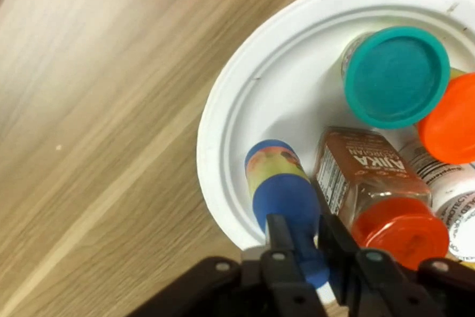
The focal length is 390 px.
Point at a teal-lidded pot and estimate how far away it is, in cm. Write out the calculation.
Position in the image: (394, 60)
Edge pixels: (344, 87), (449, 67)
Size in pixels = √((449 − 344)² + (87 − 67)²) = 107 px
True size ≈ 5.1 cm
Depth = focal length × true size / size in pixels = 390 × 5.1 / 107 = 18.6 cm
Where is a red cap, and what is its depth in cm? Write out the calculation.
Position in the image: (396, 227)
Edge pixels: (364, 211), (447, 249)
Size in pixels = √((447 − 364)² + (249 − 211)²) = 91 px
True size ≈ 4.2 cm
Depth = focal length × true size / size in pixels = 390 × 4.2 / 91 = 18.0 cm
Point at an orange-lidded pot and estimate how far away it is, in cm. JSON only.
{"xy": [465, 130], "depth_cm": 21.5}
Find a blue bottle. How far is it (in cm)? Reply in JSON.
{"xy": [282, 190], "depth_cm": 18.0}
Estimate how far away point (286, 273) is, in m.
0.117
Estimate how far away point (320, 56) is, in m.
0.243
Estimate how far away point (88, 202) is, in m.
0.299
